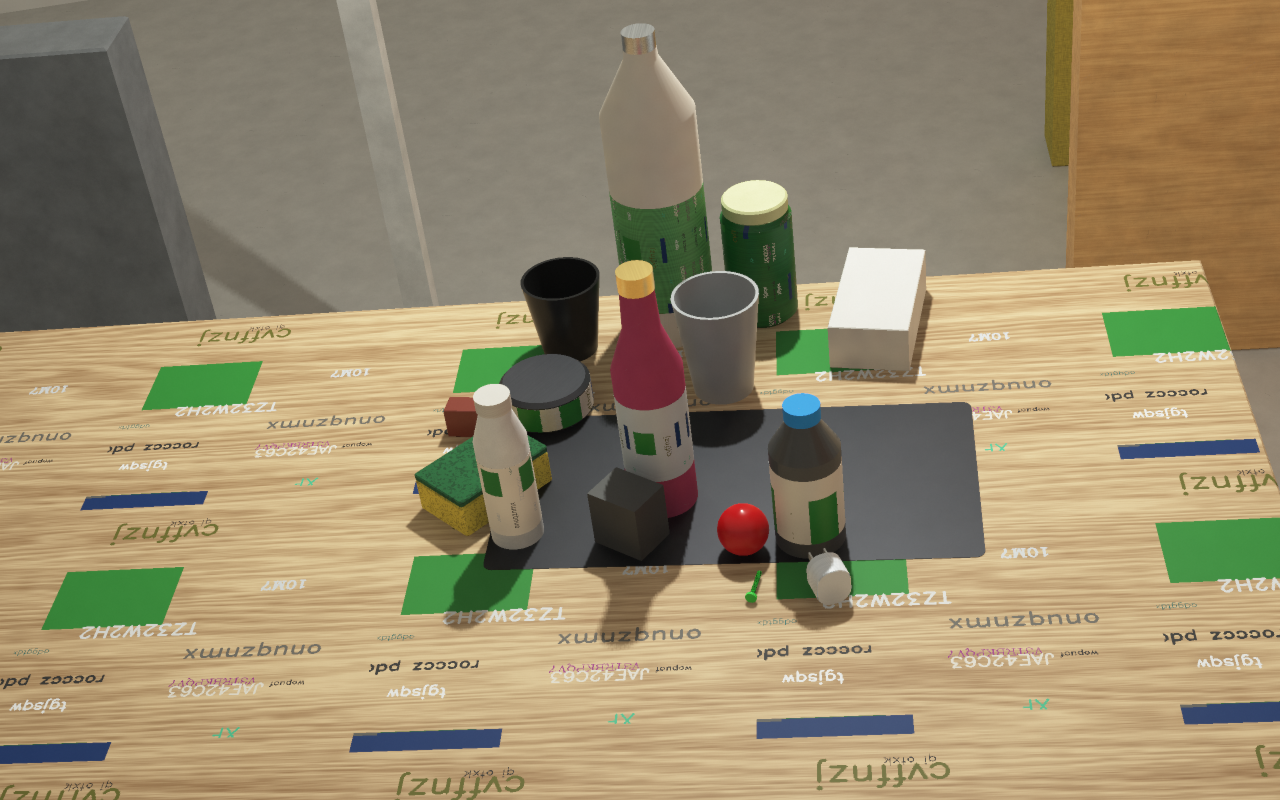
Estimate depth: the point at [611, 288]. Tell me briefly.
Maybe 3.43m.
The box at [877, 309] is how far from the camera? Answer in a sentence.
It's roughly 1.72m from the lens.
is the camera less than 0.6m away from the bottle at [651, 393]
Yes or no?
No.
camera to the point at [782, 224] distance pls
Answer in a sentence.
I'd estimate 1.74m.
Depth reading at the cup at [718, 339]? Tell me briefly.
Close to 1.65m.
Find the depth of the point at [1247, 377]. Answer in a sentence.
The depth is 3.00m.
How far is the bottle at [651, 393] from the box at [877, 309]? Tell me briefly.
~0.31m
